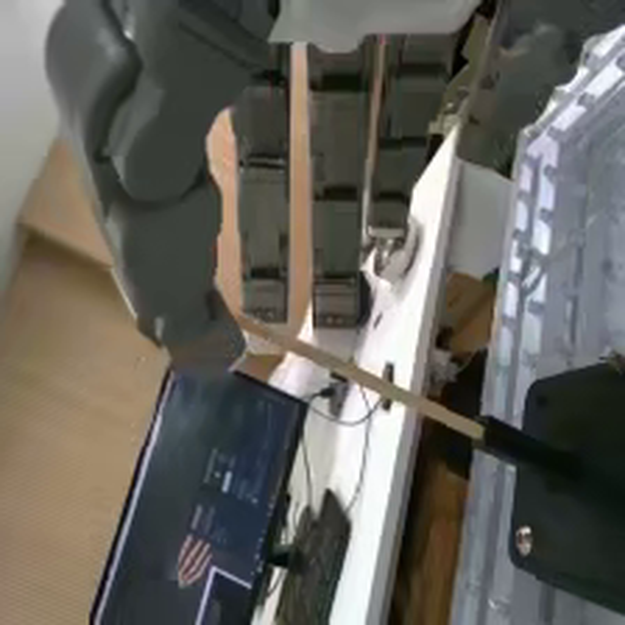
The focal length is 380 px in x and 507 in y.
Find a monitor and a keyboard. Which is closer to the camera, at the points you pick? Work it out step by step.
Monitor: at (202, 489), depth ≈ 82.4 cm
Keyboard: at (316, 565), depth ≈ 67.5 cm
Compare the depths: 67.5 < 82.4
Closer: keyboard
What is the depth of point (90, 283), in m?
2.490
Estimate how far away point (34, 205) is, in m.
2.297
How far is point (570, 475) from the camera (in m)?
0.162
